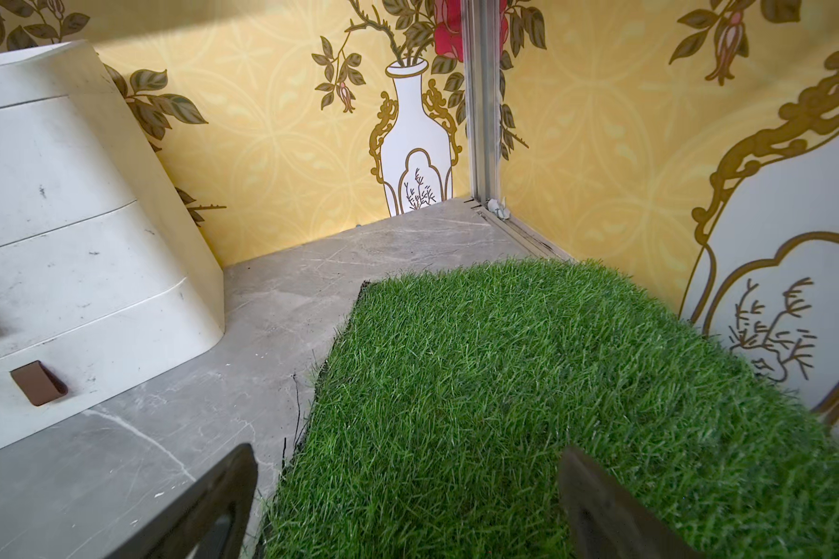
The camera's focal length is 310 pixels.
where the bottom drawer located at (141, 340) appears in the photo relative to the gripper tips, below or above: Above.
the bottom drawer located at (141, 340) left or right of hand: Left.
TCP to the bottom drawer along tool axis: 18.0 centimetres.
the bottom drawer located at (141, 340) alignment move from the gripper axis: Left 24.9 centimetres; down 9.4 centimetres.
